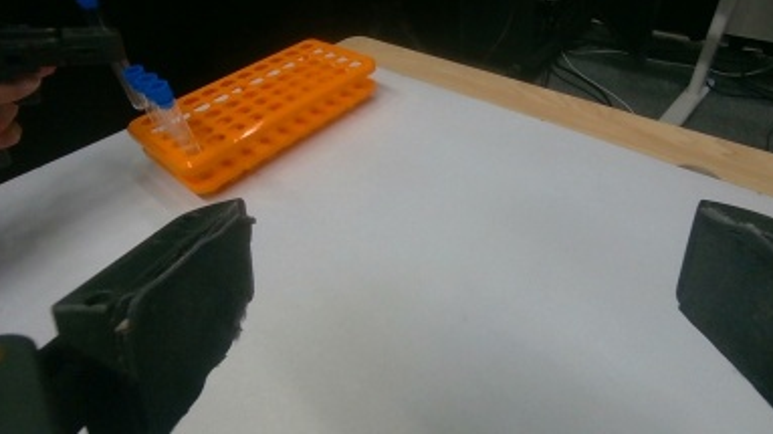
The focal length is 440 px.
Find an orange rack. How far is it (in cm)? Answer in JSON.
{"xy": [251, 114], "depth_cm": 43.1}
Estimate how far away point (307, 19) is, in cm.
138.8
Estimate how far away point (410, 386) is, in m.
0.27
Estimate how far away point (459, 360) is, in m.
0.28
